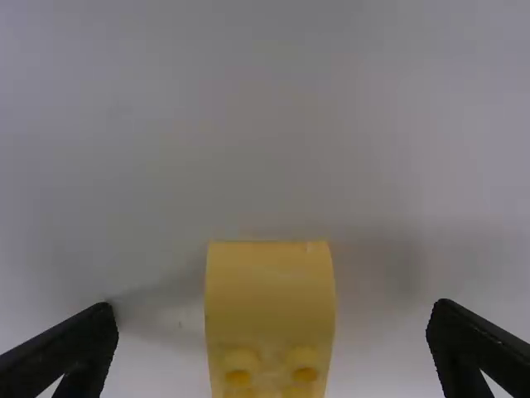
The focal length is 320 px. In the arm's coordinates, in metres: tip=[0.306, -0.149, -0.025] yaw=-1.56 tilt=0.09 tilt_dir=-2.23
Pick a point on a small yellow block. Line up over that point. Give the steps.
Small yellow block: at (269, 287)
Going straight down, the gripper lands at: (273, 319)
Gap right in the picture ≈ -0.002 m
Gap up in the picture ≈ 0.019 m
Picture right, in the arm's axes = (cos(yaw), sin(yaw)) = (cos(-1.56), sin(-1.56)) = (0.011, -1.000)
Picture up, in the arm's axes = (-sin(yaw), cos(yaw)) = (1.000, 0.011)
Move = gap right * picture right + gap up * picture up = -0.002 * (0.011, -1.000) + 0.019 * (1.000, 0.011) = (0.019, 0.002) m
Target = tip + move = (0.306, -0.149) + (0.019, 0.002) = (0.325, -0.147) m
Length of the move = sqrt(0.019^2 + 0.002^2) = 0.019 m
Lined up before the move (within 0.02 m)? 0.019 < 0.02, so yes
